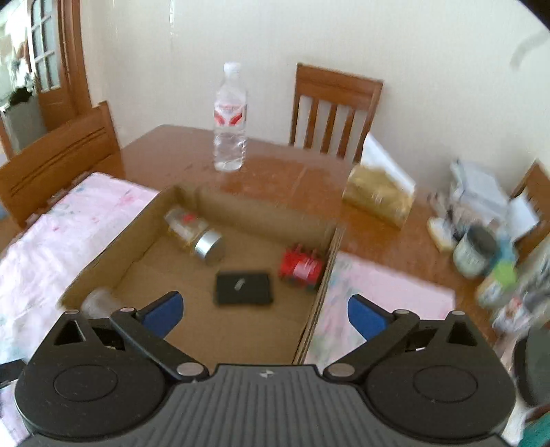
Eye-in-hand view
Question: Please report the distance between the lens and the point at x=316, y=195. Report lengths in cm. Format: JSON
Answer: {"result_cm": 47.8}

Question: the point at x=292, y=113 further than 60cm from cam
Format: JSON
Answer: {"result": true}

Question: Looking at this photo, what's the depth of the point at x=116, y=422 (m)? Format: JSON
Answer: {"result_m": 0.033}

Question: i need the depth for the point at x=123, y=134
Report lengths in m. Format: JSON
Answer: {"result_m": 1.641}

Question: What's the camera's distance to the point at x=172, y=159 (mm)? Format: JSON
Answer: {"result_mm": 545}

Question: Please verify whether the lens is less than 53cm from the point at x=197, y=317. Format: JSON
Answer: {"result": true}

